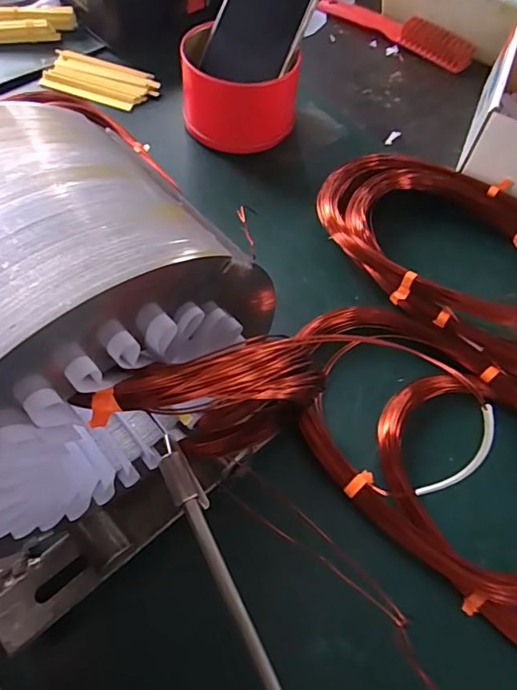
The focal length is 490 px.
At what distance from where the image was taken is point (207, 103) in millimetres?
410

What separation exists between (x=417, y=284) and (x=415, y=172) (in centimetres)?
11.7

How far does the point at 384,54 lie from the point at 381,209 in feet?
0.79

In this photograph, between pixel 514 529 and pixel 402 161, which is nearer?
pixel 514 529

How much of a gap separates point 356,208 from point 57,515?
30.9cm

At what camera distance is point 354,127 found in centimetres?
47.6

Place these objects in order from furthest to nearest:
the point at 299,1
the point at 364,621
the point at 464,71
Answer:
the point at 464,71, the point at 299,1, the point at 364,621

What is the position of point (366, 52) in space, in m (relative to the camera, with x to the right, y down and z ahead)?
(0.121, -0.330, 0.549)

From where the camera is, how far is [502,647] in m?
0.26

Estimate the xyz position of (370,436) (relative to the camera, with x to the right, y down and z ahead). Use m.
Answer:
(0.072, 0.058, 0.316)

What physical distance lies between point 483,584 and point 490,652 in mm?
32

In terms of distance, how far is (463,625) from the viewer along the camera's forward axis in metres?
0.27

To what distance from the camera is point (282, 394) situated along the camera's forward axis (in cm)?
17.1

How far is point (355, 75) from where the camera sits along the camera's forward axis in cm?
52.3

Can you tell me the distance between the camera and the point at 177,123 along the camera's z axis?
46.3 cm

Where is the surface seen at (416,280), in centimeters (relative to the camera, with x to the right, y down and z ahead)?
(10.9, -4.5, 33.9)

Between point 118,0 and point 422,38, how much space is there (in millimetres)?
324

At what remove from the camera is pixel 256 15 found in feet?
1.38

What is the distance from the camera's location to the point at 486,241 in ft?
1.34

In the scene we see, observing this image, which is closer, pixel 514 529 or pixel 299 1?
pixel 514 529

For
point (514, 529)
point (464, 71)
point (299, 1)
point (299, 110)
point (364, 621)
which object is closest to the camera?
point (364, 621)

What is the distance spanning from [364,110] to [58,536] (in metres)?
0.47

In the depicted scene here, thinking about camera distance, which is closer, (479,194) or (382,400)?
(382,400)
